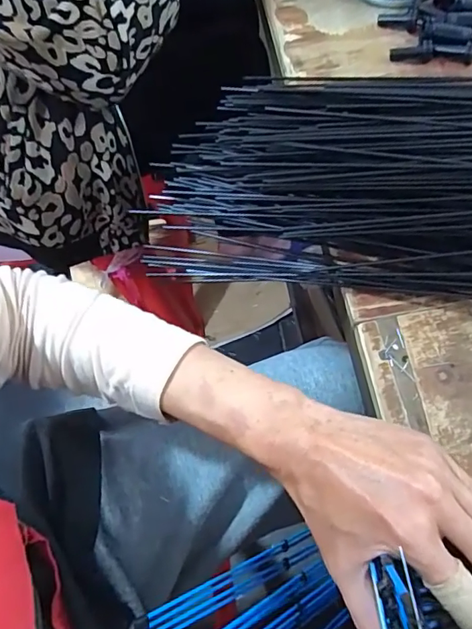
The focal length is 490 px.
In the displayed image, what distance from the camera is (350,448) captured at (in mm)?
282

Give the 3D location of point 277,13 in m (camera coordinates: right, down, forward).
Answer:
(0.044, -0.309, 0.491)

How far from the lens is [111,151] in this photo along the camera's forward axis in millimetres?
641

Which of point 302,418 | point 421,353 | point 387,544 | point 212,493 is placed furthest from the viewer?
point 212,493

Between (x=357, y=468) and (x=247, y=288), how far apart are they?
0.926 meters

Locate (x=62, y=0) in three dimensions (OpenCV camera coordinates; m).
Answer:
(-0.158, -0.291, 0.458)

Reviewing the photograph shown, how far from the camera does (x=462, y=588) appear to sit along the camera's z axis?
9.51 inches

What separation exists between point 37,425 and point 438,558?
34.4cm

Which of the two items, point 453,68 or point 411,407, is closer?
point 411,407

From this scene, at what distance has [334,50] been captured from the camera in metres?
0.460

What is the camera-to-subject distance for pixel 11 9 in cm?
44.6

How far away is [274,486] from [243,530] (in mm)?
47

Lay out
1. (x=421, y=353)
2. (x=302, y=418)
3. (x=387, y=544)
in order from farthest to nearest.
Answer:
(x=421, y=353) → (x=302, y=418) → (x=387, y=544)

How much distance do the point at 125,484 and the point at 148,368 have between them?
0.445 ft

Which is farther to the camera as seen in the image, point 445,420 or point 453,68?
point 453,68

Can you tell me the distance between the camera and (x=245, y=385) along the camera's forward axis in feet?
1.027

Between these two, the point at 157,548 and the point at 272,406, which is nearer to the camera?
the point at 272,406

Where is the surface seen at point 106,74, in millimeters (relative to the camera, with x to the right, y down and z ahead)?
(-133, -251, 517)

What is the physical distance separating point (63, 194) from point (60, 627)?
1.549 feet

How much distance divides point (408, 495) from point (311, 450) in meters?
0.059

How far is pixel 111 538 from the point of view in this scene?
40.4 centimetres

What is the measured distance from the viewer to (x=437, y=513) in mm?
254

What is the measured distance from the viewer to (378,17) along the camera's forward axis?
0.466 meters
